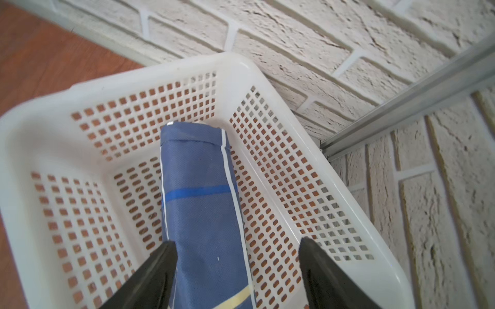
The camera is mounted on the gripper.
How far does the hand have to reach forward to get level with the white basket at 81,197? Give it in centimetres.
8 cm
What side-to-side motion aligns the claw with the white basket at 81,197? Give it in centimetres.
Left by 17 cm
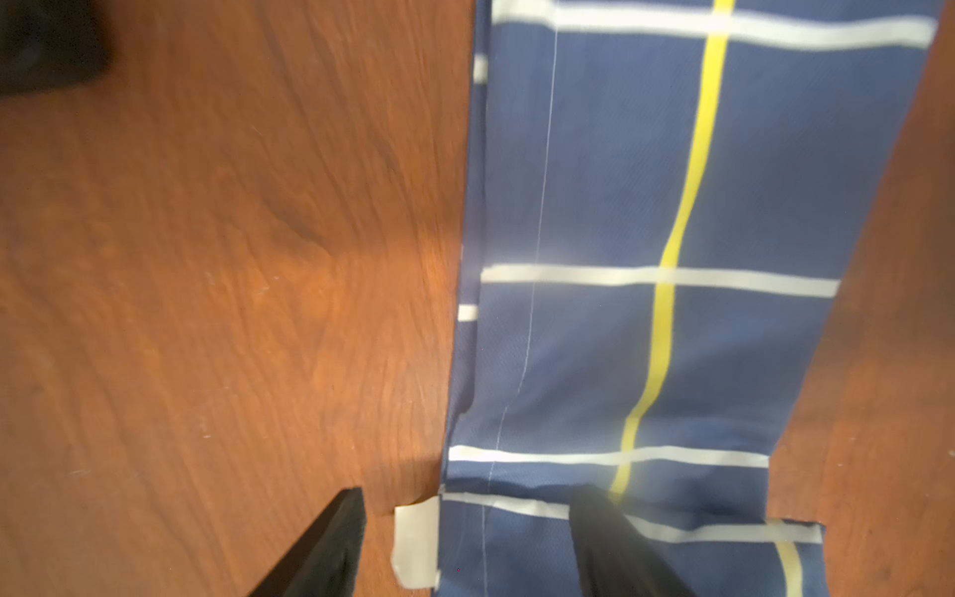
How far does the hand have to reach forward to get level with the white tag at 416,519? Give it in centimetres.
7 cm
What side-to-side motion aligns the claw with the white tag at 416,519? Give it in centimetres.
Left by 4 cm
